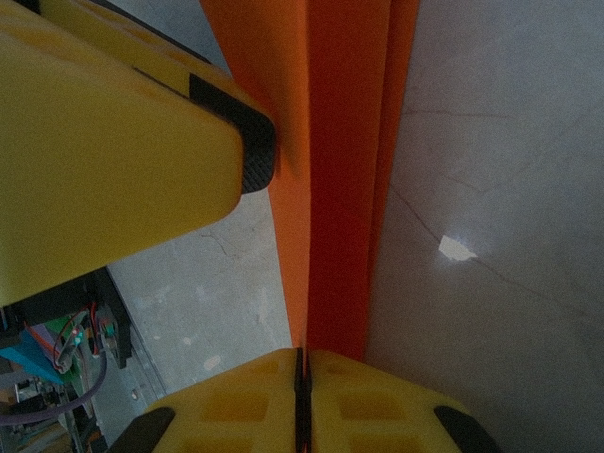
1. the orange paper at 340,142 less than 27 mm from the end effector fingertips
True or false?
false
